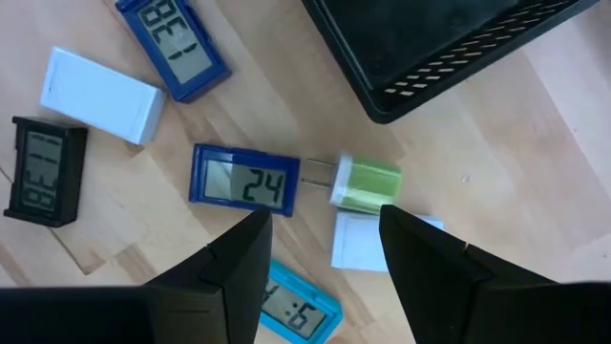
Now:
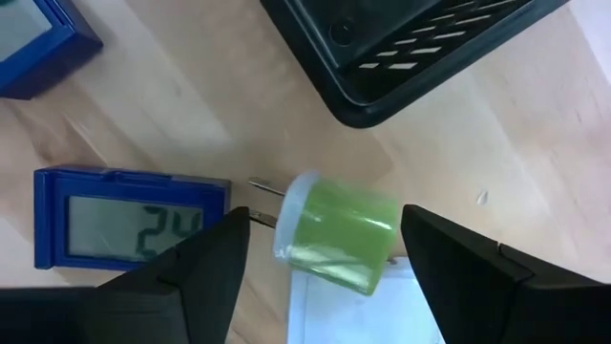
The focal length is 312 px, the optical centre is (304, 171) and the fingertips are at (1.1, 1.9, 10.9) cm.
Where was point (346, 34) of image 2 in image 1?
[377, 70]
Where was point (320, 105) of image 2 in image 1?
[358, 111]
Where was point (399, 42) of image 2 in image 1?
[409, 76]
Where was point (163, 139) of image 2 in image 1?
[261, 130]
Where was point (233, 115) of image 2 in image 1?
[304, 116]
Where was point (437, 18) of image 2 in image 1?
[433, 63]
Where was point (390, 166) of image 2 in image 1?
[404, 153]
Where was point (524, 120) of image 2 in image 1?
[495, 128]
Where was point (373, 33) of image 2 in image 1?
[395, 70]
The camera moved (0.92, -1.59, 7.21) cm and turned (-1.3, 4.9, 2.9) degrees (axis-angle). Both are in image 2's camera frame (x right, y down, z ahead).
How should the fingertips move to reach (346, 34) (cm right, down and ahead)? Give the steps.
Same point in image 1: (377, 70)
Lens distortion: small
Corrected for the turn = (377, 70) rotated by (1.3, -4.9, -2.9) degrees = (344, 61)
Disparity in y = 61 - 34 = 27 px
Pixels from centre = 61 - 171 = -110 px
Depth = (focal length * move down - pixels from centre * move ahead) / disparity = (312 * (-1.59) - (-110) * 7.21) / 27 = (-496.08 - (-793.1)) / 27 = 297.02 / 27 = 11.0 cm
Right of the camera = (x - centre x) * depth / focal length = (346 - 304) * 11.0 / 312 = 1.5 cm
Down from the camera = (y - centre y) * depth / focal length = (34 - 171) * 11.0 / 312 = -4.8 cm
From the fingertips = (right, down, depth) - fingertips = (1.5, -4.8, 11.0) - (1.1, 1.9, 10.9) = (0.4, -6.7, 0.1) cm
Is that point where the fingertips would close? no
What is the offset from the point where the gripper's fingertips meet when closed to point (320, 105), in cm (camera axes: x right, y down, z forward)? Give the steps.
Same point in image 1: (358, 111)
Lens distortion: small
Corrected for the turn = (358, 111) rotated by (1.3, -4.9, -2.9) degrees = (328, 102)
Disparity in x = 328 - 320 = 8 px, too small to triangulate
Depth ≈ 12.2 cm
Right of the camera = (x - centre x) * depth / focal length = (320 - 304) * 12.2 / 312 = 0.6 cm
Down from the camera = (y - centre y) * depth / focal length = (105 - 171) * 12.2 / 312 = -2.6 cm
From the fingertips = (right, down, depth) - fingertips = (0.6, -2.6, 12.2) - (1.1, 1.9, 10.9) = (-0.5, -4.5, 1.3) cm
Is that point where the fingertips would close? no
